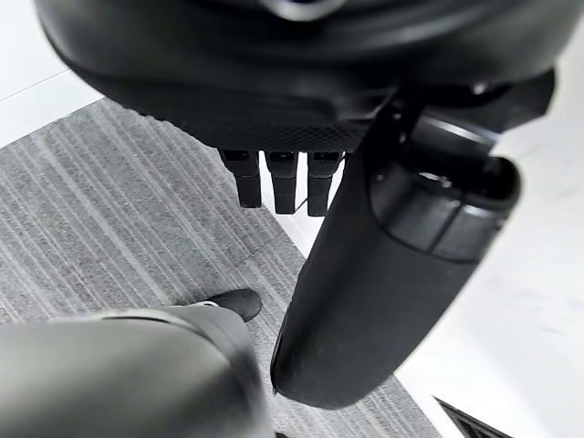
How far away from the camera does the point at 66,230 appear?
503 millimetres

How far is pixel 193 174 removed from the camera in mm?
568

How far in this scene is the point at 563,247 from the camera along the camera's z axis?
15.2 centimetres

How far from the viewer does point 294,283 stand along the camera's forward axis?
0.583 metres

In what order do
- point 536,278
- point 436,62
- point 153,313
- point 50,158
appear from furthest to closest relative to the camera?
1. point 50,158
2. point 536,278
3. point 153,313
4. point 436,62

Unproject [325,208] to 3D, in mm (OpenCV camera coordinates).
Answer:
(12, -13, 154)

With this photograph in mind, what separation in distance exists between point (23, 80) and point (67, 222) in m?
0.237

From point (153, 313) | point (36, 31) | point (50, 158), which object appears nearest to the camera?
point (153, 313)

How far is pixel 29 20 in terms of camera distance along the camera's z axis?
353mm

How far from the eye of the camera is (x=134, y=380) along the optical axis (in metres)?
0.076

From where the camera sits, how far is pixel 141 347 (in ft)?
0.283

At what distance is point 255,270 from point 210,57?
545 millimetres

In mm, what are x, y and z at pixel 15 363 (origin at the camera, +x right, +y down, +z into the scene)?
(-73, 34, 67)

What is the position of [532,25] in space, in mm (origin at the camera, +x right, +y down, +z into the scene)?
(33, -30, 39)

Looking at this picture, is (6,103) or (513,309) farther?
(6,103)

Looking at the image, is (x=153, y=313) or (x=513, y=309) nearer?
(x=153, y=313)

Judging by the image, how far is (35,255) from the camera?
1.600ft

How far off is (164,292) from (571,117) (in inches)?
23.06

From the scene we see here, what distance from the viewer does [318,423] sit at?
21.27 inches

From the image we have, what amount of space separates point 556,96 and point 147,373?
18.5cm

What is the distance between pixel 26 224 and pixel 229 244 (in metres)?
0.362

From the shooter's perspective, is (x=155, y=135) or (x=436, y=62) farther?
(x=155, y=135)

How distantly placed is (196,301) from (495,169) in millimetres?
566
